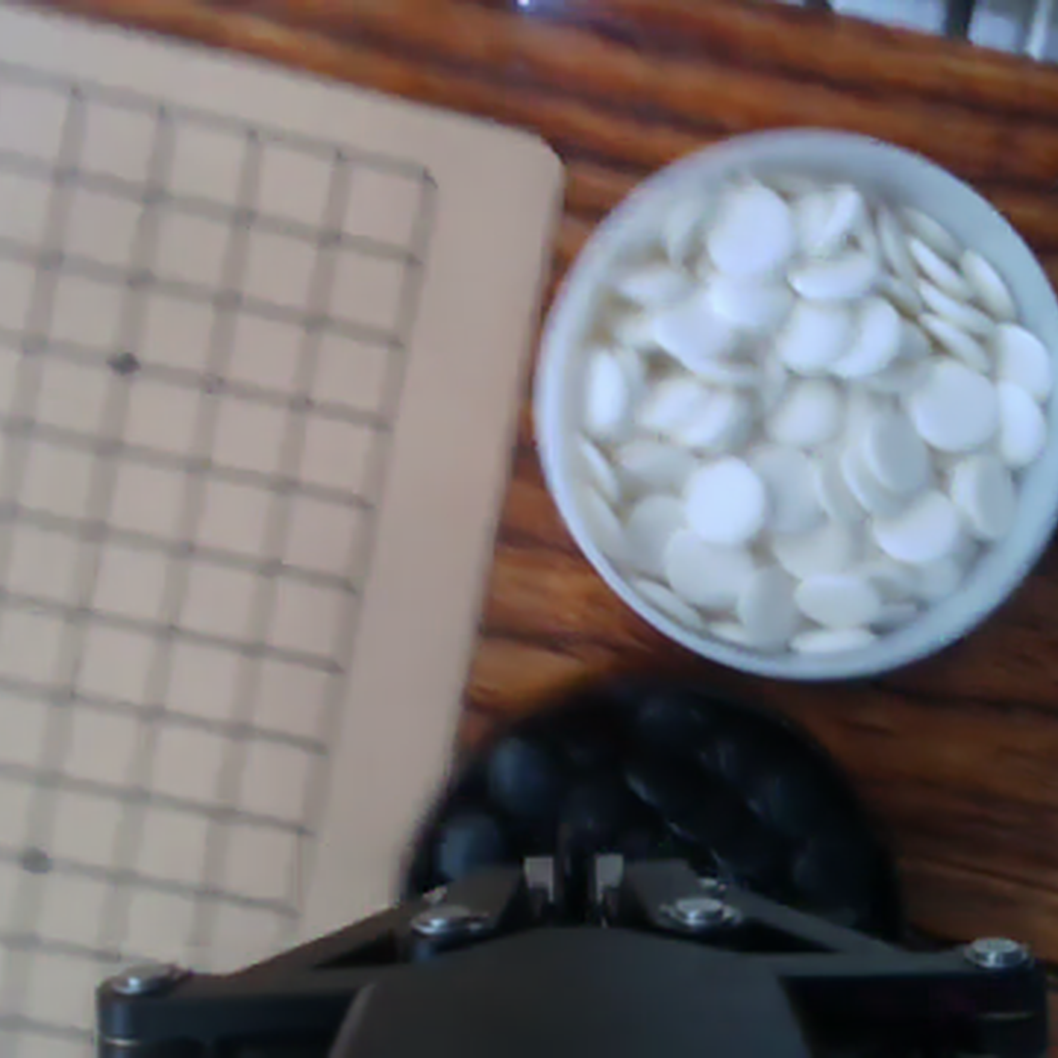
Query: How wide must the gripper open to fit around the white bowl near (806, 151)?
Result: 5 inches
